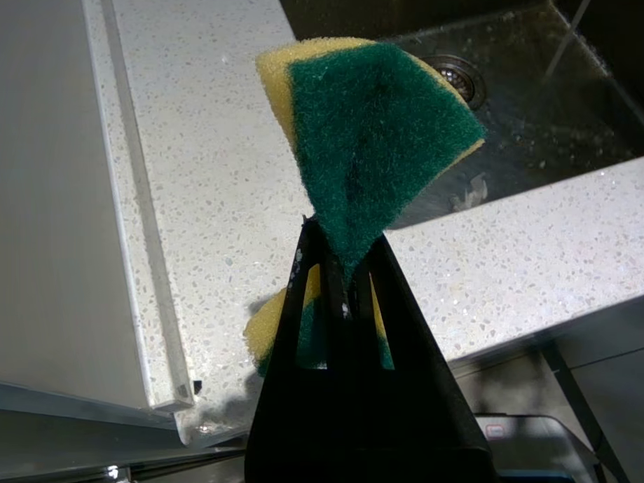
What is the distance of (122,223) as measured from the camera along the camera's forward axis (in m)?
0.293

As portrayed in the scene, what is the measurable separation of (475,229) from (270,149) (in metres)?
0.171

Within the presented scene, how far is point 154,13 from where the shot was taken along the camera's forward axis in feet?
1.428

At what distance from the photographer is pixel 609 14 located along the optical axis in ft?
2.273

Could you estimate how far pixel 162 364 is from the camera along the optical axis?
0.868 ft

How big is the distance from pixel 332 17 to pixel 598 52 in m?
0.419

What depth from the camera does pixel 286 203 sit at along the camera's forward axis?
352mm

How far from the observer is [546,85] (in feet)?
2.318

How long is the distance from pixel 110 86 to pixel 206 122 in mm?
78

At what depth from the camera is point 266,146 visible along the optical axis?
37.2cm

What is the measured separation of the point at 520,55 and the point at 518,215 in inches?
19.61

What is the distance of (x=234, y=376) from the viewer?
0.298 metres

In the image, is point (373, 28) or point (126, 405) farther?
point (373, 28)

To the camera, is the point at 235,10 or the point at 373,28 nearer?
the point at 235,10

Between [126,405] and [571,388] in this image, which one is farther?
[571,388]

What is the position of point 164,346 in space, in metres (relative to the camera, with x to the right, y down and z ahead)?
(-0.096, 0.064, 0.271)

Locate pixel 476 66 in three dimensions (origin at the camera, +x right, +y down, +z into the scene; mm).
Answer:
(239, -271, 717)
